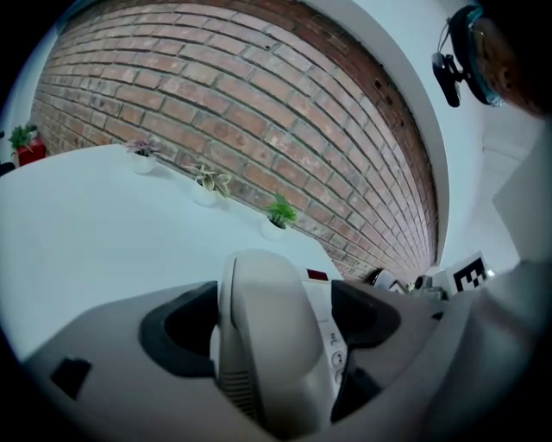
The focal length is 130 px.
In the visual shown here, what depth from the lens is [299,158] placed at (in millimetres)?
345

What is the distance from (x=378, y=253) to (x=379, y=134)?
0.646 meters

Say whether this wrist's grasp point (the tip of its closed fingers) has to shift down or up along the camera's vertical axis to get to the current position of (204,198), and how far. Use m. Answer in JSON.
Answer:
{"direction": "up", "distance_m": 0.094}

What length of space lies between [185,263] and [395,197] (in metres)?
0.768

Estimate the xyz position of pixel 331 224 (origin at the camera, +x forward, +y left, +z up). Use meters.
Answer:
(0.477, -0.212, -0.020)

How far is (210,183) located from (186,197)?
0.233 feet

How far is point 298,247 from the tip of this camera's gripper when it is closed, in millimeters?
254

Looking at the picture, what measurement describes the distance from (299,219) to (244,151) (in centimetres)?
27.4

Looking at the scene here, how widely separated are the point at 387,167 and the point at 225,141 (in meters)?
0.582

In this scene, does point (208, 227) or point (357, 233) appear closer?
point (208, 227)

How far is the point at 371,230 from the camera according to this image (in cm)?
54.2

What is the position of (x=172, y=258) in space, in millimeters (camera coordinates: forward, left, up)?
(134, 130, -49)

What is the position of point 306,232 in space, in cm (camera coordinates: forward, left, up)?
(47.3, -11.2, -4.8)

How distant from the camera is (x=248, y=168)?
33.7 centimetres

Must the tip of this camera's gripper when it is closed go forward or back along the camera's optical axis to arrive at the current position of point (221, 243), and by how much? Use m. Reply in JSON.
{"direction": "forward", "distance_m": 0.097}

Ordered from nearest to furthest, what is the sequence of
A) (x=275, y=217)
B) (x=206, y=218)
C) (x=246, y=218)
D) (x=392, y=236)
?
(x=206, y=218)
(x=275, y=217)
(x=246, y=218)
(x=392, y=236)

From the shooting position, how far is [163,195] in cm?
19.7

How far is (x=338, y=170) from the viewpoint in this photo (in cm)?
38.0

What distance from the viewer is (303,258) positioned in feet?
1.033

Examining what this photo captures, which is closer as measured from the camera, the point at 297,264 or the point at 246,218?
the point at 297,264

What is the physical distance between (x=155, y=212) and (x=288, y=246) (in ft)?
0.942

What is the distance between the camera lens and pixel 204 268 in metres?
0.155

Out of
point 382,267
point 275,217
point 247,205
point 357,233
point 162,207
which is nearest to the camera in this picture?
point 162,207

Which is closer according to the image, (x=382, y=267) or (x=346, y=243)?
(x=346, y=243)

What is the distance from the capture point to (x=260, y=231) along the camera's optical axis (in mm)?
290

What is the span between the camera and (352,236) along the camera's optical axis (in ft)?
1.749

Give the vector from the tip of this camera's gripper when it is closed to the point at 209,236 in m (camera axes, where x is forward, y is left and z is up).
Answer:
(0.090, 0.120, 0.025)
